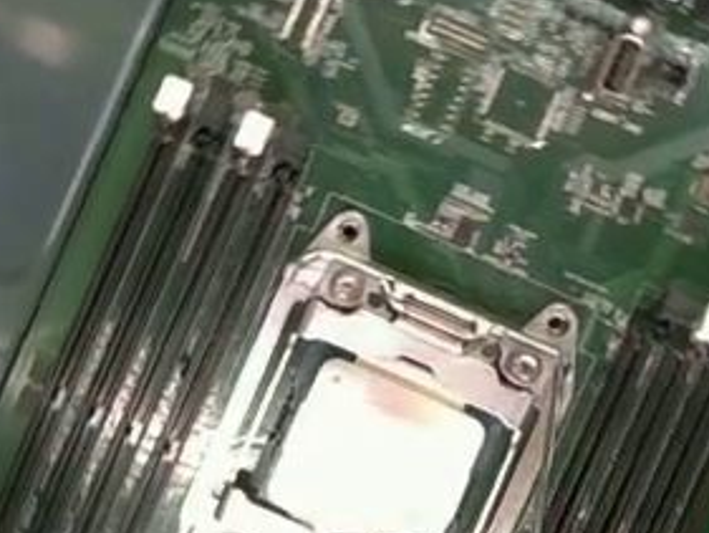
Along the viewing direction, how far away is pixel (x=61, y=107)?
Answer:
8.1 inches
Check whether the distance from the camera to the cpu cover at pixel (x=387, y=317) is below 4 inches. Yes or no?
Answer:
No
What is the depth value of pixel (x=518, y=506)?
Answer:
9.8 inches
